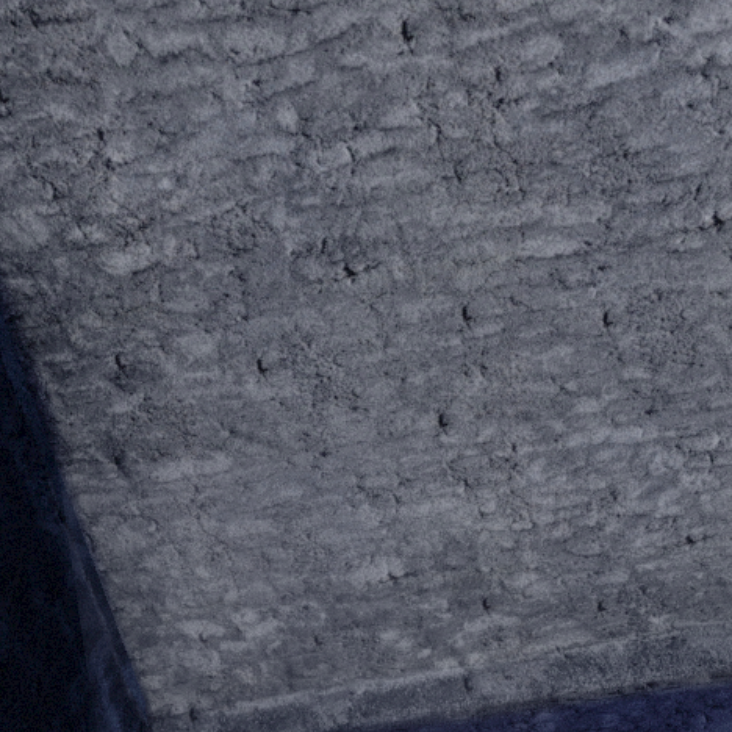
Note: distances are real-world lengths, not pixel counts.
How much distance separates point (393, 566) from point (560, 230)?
1856 mm

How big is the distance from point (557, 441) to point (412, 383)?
799 millimetres

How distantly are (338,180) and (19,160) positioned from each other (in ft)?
4.32

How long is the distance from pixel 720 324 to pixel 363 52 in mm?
1975

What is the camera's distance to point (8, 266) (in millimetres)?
2254

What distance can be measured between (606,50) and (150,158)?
1881 millimetres

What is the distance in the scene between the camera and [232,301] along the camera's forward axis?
230 centimetres

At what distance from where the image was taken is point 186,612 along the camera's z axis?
266 cm

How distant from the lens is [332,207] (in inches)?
87.7

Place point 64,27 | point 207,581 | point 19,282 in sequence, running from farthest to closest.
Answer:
point 207,581
point 19,282
point 64,27

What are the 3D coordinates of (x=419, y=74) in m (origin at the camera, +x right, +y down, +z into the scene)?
(0.21, -1.15, 2.13)

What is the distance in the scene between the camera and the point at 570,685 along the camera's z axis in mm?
2666

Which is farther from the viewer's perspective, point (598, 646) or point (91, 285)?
point (598, 646)

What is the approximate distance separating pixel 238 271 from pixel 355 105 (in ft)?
2.73

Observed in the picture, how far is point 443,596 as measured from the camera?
8.77 feet

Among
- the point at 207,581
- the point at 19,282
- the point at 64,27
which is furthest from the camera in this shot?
the point at 207,581

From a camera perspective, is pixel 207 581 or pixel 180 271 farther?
pixel 207 581

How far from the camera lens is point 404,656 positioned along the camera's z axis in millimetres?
2759

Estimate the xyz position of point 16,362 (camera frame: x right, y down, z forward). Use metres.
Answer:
(-1.62, -0.01, 2.33)

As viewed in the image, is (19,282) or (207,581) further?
(207,581)

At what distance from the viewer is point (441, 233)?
2257mm

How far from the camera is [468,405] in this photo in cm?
243

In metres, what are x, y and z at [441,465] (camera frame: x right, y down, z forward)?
(0.38, 0.51, 2.50)
